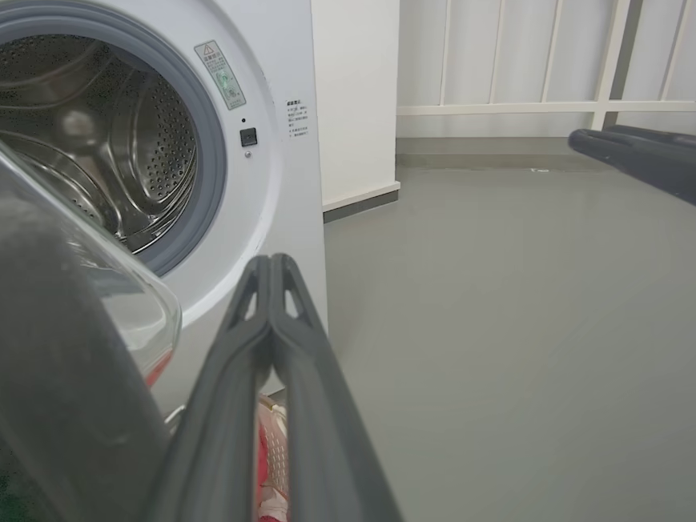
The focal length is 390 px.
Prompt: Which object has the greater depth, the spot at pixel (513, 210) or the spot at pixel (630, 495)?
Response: The spot at pixel (513, 210)

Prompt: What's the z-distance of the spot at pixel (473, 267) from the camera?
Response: 110.4 centimetres

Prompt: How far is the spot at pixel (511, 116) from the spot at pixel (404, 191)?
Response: 79.2 centimetres

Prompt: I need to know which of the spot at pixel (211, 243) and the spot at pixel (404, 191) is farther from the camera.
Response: The spot at pixel (404, 191)

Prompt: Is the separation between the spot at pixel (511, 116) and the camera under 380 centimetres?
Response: Yes

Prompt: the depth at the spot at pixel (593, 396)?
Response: 74.2 centimetres

